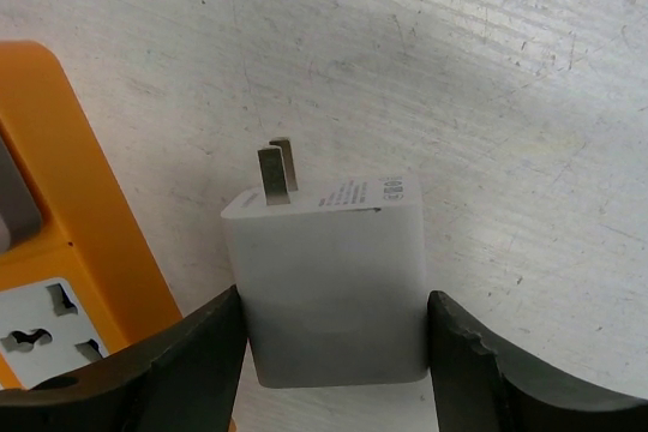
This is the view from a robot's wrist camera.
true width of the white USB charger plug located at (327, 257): 51 mm.
